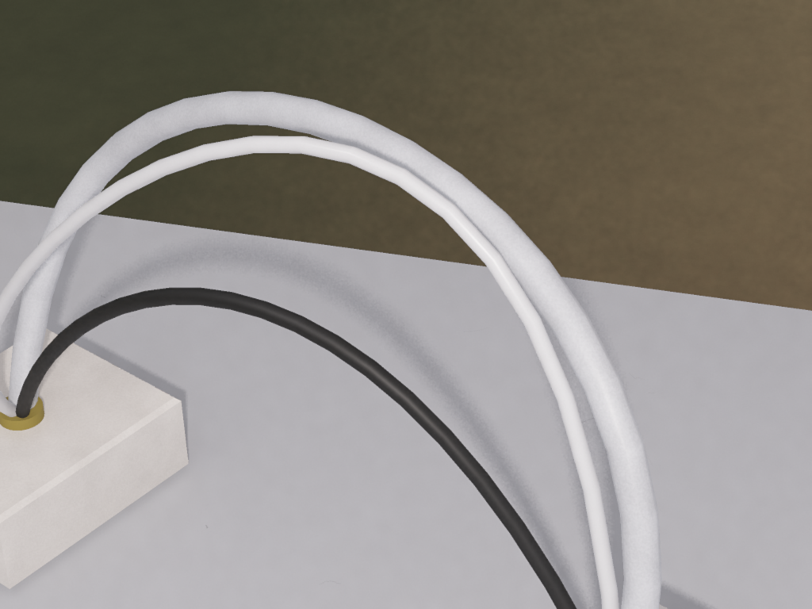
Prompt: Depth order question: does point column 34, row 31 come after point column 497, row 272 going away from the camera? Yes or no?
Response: yes

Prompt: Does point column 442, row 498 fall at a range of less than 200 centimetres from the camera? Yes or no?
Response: yes

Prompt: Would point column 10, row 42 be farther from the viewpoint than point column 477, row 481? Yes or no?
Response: yes

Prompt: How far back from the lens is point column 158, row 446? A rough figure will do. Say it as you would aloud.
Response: ninety-five centimetres

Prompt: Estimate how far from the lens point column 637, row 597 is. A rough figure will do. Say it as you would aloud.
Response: seventy-two centimetres

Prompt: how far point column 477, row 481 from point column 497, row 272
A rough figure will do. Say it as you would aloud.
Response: seven centimetres

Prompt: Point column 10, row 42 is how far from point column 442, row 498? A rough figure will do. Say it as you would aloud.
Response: two hundred thirteen centimetres

